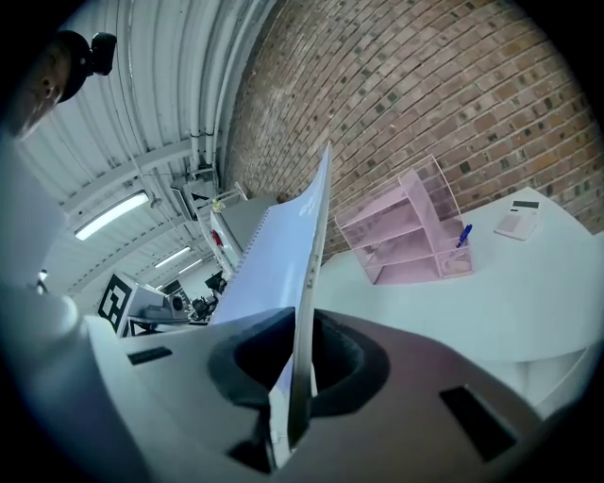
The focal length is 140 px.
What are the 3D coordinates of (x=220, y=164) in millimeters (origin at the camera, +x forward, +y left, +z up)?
(1950, 1294, 1198)

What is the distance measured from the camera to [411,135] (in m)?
0.426

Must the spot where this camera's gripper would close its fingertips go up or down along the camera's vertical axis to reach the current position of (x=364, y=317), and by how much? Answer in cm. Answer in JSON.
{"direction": "down", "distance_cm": 17.4}

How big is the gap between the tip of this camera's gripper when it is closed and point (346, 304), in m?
0.448

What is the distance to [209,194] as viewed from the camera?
2257 millimetres

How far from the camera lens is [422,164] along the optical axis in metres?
0.456

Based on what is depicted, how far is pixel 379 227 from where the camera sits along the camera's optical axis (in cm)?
43.6

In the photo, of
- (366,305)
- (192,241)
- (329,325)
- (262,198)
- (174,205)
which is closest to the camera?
(329,325)

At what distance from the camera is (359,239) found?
45.7cm

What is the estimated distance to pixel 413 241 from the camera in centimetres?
35.9

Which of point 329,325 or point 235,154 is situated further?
point 235,154

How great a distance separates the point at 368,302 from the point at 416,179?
0.438m

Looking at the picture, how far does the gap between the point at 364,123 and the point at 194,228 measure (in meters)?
4.530

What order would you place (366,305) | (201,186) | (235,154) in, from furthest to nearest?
(201,186) > (235,154) > (366,305)

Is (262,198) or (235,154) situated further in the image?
(235,154)

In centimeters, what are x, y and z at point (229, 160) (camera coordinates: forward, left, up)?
(166.4, 96.4, 106.1)

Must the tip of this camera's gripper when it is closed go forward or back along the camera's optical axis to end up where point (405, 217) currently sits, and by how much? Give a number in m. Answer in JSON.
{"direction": "forward", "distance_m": 0.259}

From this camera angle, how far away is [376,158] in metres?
0.587

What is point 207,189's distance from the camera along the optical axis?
210.0 cm

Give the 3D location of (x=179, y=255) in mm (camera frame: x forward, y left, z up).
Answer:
(3506, 3646, -476)

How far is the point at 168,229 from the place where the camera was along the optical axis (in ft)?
8.084

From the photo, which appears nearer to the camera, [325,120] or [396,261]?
[396,261]

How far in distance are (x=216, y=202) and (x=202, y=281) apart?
4.984 meters

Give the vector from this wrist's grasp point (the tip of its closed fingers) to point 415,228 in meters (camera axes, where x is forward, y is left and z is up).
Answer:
(0.166, -0.267, 0.077)

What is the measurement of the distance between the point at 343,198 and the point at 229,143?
5.266 feet

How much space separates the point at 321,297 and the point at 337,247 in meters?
0.510

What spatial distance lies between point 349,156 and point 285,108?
575 mm
